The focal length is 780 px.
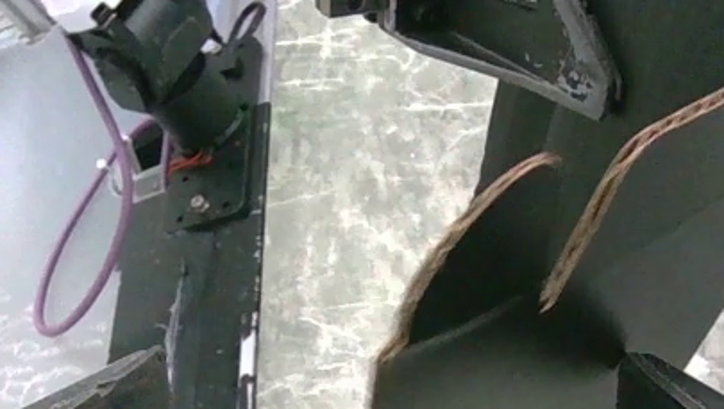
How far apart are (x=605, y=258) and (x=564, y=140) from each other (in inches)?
5.10

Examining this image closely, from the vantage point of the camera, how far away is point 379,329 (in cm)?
47.8

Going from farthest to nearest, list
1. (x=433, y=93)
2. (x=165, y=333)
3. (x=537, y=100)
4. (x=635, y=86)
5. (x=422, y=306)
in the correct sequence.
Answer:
(x=433, y=93), (x=165, y=333), (x=537, y=100), (x=635, y=86), (x=422, y=306)

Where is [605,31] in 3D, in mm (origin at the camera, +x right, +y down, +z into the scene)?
(66, -47, 211)

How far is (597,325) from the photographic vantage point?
12.6 cm

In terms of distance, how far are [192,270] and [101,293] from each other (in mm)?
70

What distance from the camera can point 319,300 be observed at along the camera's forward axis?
51.3cm

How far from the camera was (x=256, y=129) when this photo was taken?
640 millimetres

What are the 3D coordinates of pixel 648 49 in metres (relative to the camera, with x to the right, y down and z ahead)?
(0.074, -0.040, 0.199)

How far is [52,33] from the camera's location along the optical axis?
2.919 ft

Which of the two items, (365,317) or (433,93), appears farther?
(433,93)

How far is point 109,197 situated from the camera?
2.185 feet

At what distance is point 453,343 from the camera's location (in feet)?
0.337

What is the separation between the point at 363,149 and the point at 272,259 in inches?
4.18

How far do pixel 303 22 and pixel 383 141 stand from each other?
18.7cm

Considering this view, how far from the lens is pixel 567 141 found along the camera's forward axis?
236mm

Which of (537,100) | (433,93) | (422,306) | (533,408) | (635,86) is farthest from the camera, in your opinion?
(433,93)

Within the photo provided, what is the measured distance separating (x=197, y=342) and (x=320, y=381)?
106 mm

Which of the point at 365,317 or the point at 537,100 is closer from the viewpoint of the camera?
the point at 537,100

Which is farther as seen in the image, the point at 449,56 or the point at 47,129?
the point at 47,129

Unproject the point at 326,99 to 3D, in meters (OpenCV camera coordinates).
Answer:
(-0.027, -0.083, 0.632)

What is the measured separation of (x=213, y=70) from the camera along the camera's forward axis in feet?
2.040
